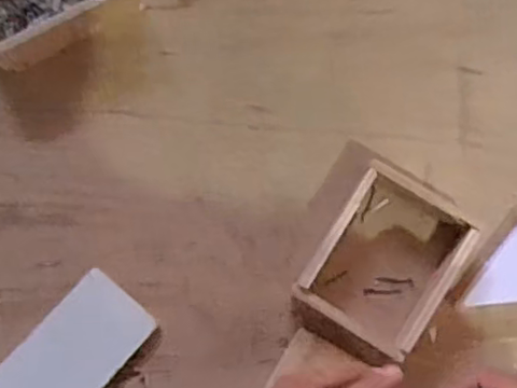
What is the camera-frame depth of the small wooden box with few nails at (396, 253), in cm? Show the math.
Edge pixels: (421, 181), (325, 340)
Actual size parallel to the image plane ~ 15.1 cm
Apparent size = sqrt((421 - 325)**2 + (340 - 181)**2) = 186 px
Focal length ~ 680 px
Distance = focal length * actual size / apparent size = 680 * 15.1 / 186 = 55.2 cm
